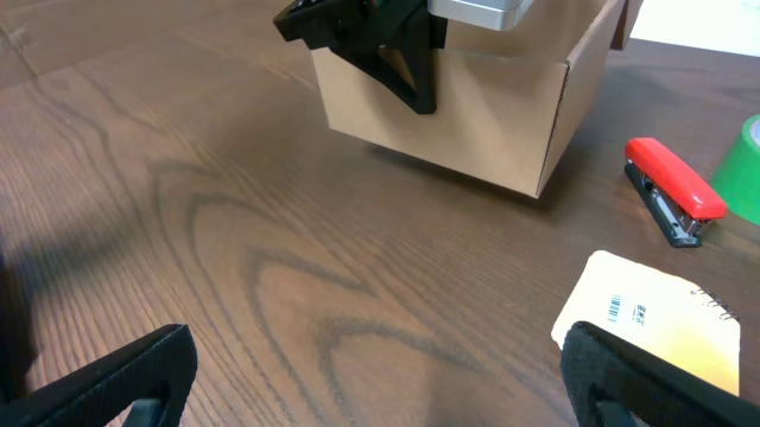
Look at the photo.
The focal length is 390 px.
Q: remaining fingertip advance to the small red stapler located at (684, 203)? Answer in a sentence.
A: In the pointing direction, the distance still to close between the jaws and the small red stapler located at (684, 203) is 0.168 metres.
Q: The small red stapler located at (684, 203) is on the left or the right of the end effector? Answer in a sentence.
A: Relative to the end effector, the small red stapler located at (684, 203) falls on the right.
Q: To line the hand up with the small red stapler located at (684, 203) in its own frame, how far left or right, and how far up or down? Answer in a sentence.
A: The sideways and vertical offset from the gripper's axis to the small red stapler located at (684, 203) is 0.208 metres to the right and 0.031 metres down.
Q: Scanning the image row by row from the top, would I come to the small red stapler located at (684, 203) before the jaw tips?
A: Yes.
